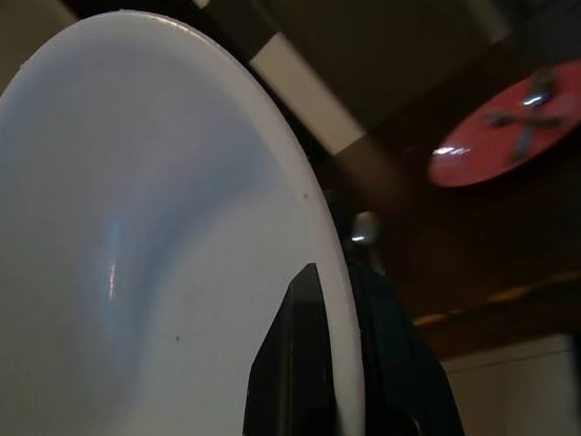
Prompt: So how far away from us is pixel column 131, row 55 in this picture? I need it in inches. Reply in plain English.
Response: Close to 4.0 inches.

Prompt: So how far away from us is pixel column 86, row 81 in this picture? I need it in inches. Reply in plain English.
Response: Close to 4.5 inches.

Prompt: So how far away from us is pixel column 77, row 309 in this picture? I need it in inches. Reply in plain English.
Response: Close to 6.0 inches.

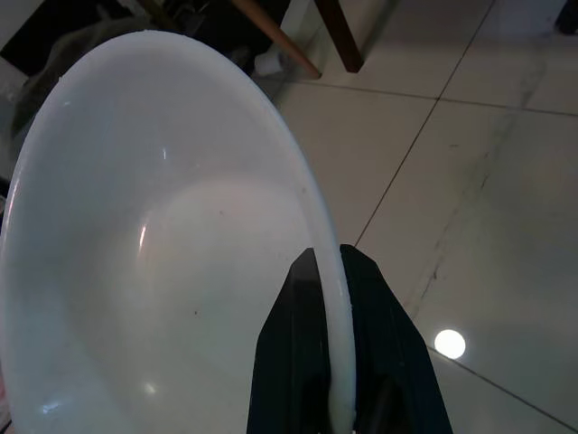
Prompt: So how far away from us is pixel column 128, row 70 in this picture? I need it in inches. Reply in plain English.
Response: Close to 3.9 inches.

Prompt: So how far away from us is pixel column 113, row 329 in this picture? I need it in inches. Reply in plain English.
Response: Close to 5.7 inches.

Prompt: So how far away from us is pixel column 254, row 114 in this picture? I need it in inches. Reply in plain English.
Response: Close to 2.8 inches.

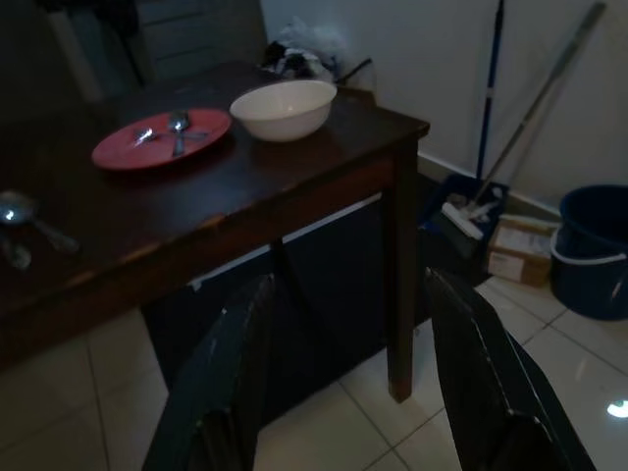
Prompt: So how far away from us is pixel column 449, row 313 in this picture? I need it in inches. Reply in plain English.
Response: Close to 3.5 inches.

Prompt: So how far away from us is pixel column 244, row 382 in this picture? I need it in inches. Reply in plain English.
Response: Close to 2.9 inches.

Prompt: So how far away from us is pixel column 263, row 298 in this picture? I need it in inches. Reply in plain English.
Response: Close to 3.7 inches.

